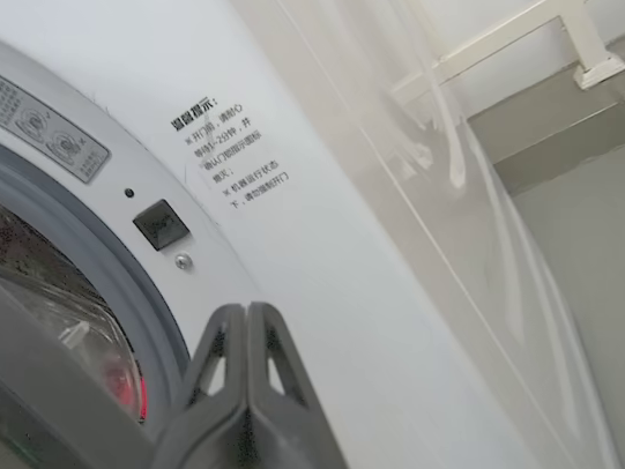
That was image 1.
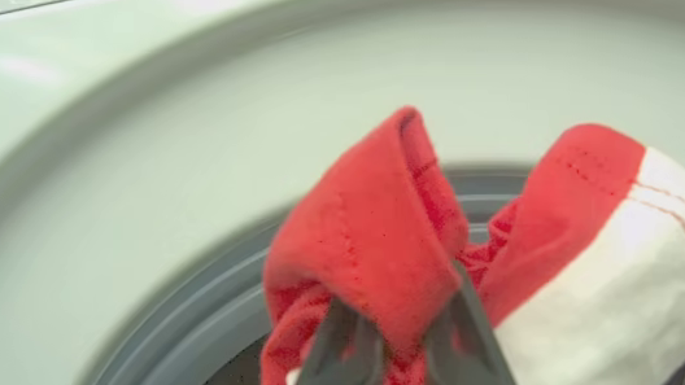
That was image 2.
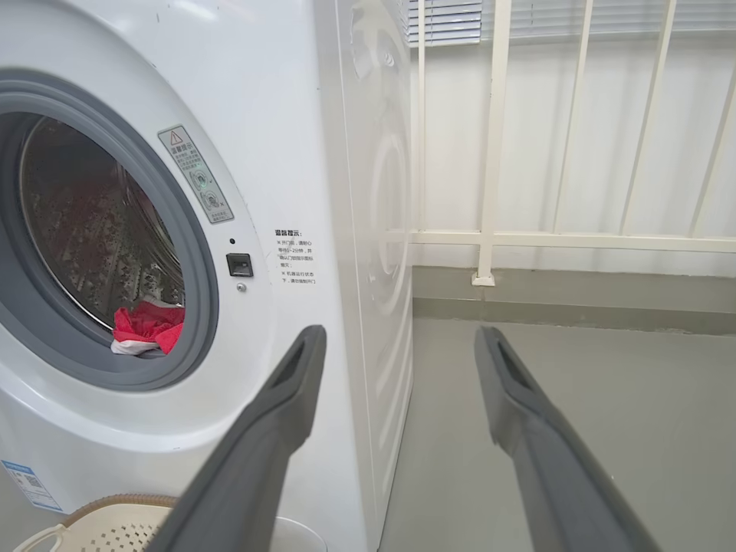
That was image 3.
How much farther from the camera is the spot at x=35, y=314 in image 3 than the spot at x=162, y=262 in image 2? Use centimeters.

26.5

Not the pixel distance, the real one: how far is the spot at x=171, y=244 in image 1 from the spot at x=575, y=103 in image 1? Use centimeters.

100.6

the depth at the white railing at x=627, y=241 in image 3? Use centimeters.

113.1

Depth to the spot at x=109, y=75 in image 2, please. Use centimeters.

20.3

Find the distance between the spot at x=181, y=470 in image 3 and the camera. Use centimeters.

46.4

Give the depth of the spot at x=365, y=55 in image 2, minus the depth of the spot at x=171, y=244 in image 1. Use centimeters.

-8.1

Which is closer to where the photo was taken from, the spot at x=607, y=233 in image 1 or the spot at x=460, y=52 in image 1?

spot at x=607, y=233 in image 1

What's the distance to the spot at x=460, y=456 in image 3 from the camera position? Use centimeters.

69.6

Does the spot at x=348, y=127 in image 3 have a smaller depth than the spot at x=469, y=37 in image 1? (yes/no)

Yes

